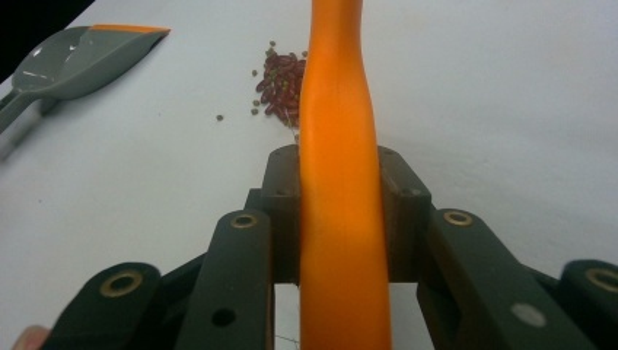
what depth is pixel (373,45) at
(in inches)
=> Roughly 9.7 inches.
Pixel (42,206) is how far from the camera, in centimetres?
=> Roughly 28.4 centimetres.
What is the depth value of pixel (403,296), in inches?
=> Roughly 5.9 inches.
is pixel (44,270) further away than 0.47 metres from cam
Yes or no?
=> No.
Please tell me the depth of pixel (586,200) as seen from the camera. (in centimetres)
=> Roughly 14.6 centimetres.
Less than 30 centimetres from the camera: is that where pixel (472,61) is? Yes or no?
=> Yes.
